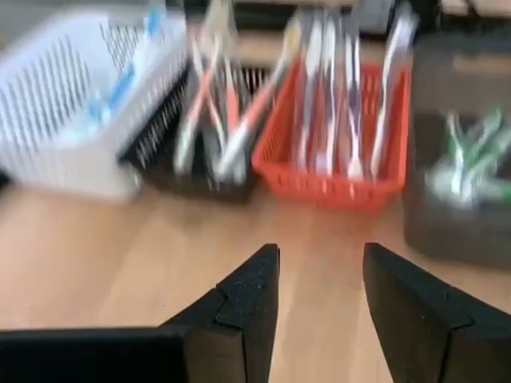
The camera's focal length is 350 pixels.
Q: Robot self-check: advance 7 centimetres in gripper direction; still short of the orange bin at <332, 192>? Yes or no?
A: yes
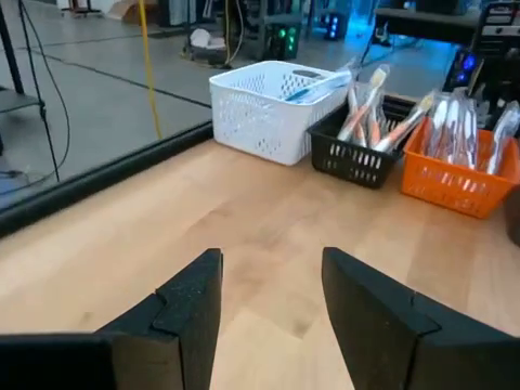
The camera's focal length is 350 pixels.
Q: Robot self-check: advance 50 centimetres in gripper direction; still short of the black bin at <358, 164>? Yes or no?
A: no
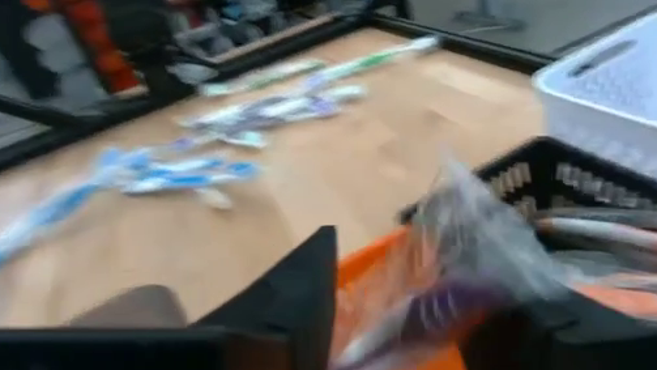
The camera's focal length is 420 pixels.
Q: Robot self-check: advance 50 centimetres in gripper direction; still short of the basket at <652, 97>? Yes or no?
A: no
